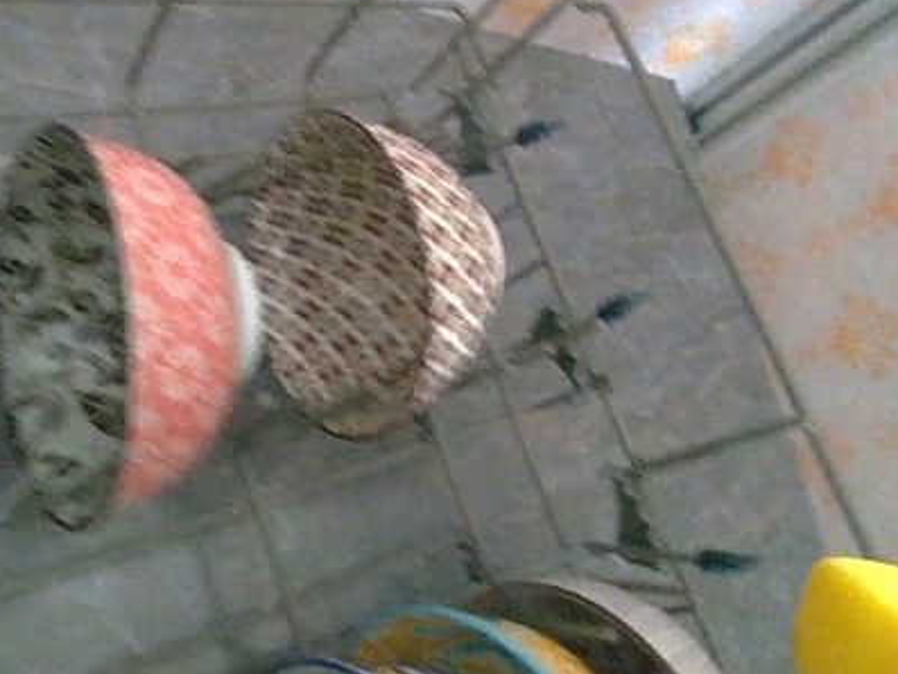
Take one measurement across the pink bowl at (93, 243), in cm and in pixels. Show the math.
Real size ≈ 9.5 cm
Edge pixels: (104, 141), (135, 501)
Size in pixels = √((135 - 104)² + (501 - 141)²) = 361 px
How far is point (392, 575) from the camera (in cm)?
38.4
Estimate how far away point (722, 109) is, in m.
0.662
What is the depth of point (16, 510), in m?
0.324
